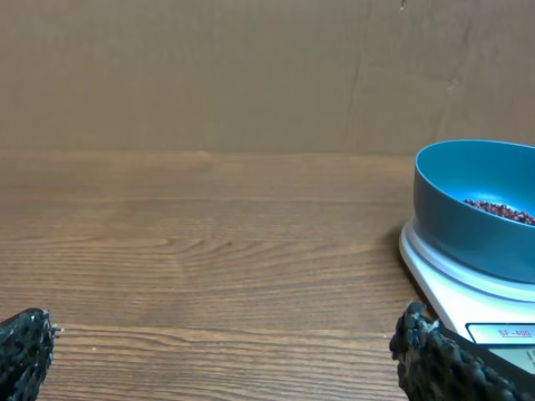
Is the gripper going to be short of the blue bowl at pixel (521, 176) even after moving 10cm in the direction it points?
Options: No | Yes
Yes
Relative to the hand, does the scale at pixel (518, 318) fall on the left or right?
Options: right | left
right
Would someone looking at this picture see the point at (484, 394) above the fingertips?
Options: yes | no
no
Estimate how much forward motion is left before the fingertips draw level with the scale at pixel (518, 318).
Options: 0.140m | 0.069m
0.140m
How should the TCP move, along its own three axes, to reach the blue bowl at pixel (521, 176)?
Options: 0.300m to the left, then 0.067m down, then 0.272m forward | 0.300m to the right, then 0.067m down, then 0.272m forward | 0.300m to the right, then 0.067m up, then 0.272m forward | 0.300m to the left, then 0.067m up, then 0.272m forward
0.300m to the right, then 0.067m down, then 0.272m forward
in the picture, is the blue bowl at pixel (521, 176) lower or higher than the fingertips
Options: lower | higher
higher
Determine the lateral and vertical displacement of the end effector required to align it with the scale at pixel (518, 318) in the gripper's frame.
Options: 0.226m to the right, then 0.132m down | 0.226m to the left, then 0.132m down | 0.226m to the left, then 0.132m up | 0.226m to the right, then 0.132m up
0.226m to the right, then 0.132m down
